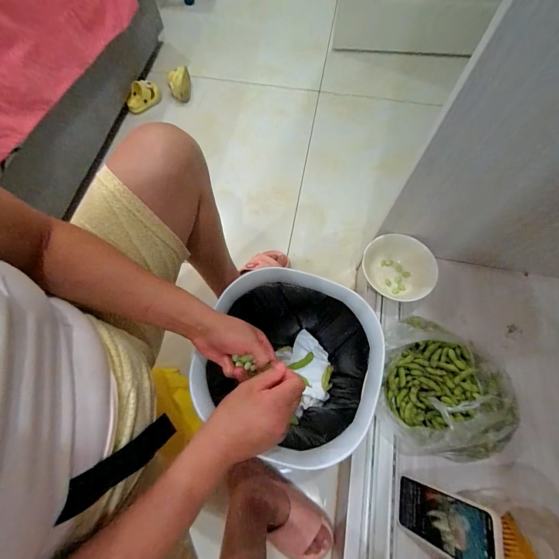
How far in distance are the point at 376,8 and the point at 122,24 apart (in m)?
0.88

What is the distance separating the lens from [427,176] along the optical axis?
1.575 ft

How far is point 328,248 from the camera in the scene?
0.84 meters

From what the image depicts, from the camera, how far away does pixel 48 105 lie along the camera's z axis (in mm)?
685

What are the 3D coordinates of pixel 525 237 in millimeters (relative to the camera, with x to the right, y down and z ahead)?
(482, -83, 564)

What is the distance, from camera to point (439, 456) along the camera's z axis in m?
0.53

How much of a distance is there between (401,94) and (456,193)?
83.7 centimetres

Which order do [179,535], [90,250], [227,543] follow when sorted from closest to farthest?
[179,535], [90,250], [227,543]

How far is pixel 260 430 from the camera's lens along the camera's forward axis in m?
0.29

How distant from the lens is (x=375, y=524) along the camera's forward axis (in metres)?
0.49

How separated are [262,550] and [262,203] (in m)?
0.80

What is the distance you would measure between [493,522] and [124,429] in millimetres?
476

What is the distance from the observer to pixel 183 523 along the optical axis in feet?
0.88

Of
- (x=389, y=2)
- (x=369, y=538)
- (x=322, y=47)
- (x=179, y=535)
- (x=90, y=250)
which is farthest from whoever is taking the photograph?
(x=322, y=47)

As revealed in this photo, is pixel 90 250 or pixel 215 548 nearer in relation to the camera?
pixel 90 250

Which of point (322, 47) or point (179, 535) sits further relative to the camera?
point (322, 47)

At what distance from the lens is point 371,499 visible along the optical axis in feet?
1.66

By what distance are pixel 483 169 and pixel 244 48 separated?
4.364 ft

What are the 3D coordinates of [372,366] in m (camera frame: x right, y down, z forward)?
(0.140, 0.131, 0.434)

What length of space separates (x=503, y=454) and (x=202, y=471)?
0.56 meters

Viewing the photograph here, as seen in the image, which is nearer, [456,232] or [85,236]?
[85,236]

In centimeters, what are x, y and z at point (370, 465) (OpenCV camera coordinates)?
(16.7, 33.9, 52.4)

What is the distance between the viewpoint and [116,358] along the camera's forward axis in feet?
1.14
